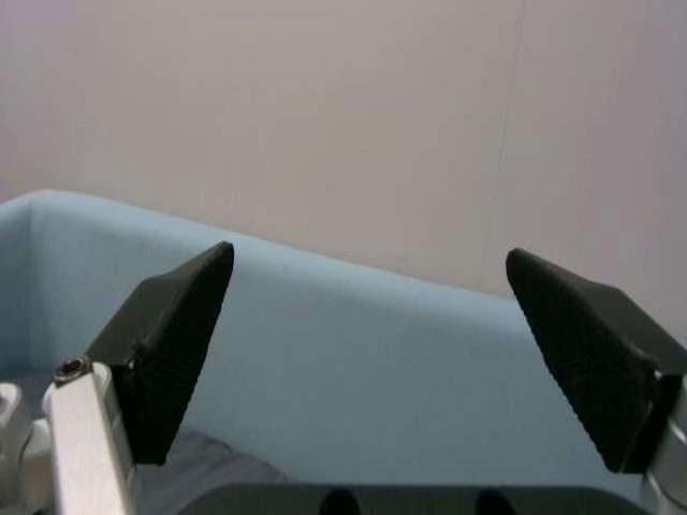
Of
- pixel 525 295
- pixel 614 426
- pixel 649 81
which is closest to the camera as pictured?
pixel 614 426

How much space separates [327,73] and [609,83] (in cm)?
36.9

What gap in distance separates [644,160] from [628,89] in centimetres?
7.0

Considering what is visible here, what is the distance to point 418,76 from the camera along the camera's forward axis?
0.48 metres

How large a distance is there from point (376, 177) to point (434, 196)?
0.281 ft

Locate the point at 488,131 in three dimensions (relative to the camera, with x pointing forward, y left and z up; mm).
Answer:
(469, -201, 130)

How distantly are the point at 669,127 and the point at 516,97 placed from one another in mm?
180

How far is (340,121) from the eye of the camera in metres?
0.51

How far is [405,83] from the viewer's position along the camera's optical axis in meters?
0.49

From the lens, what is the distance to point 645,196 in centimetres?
43.9

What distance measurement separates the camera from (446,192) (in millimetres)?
490

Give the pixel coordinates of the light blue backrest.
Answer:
(354, 355)

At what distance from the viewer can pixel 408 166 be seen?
19.60 inches

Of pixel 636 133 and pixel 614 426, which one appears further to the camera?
pixel 636 133

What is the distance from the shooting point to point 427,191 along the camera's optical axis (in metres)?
0.50

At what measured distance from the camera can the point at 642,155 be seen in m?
0.44

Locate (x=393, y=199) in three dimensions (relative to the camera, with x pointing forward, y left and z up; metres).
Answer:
(0.508, -0.077, 0.066)

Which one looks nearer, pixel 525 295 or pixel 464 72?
pixel 525 295
